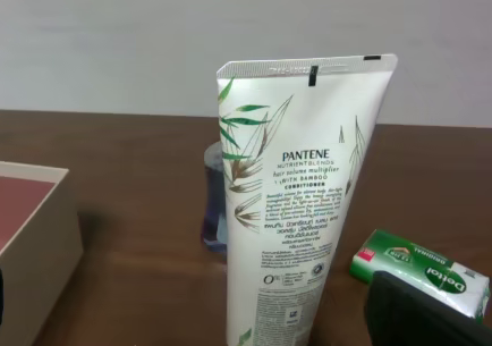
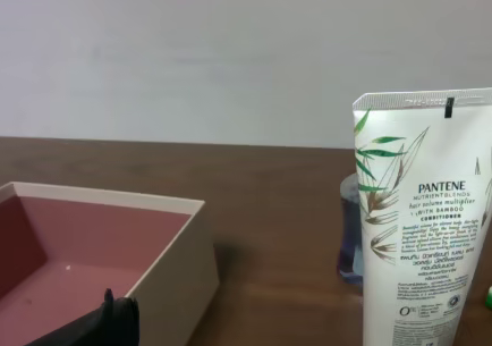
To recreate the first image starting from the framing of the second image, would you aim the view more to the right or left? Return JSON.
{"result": "right"}
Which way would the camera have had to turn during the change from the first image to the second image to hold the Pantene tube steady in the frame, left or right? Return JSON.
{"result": "right"}
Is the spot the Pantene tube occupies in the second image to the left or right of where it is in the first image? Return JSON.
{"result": "right"}
